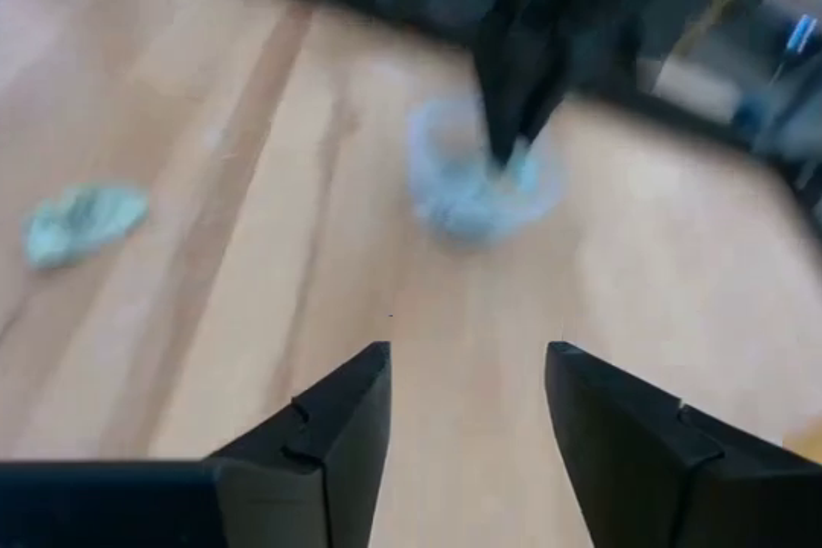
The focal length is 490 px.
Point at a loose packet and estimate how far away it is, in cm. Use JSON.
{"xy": [82, 224], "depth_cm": 23.3}
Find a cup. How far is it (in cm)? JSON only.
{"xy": [481, 172], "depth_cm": 31.9}
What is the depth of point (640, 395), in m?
0.077
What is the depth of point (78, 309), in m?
0.213
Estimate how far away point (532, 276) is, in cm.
33.4
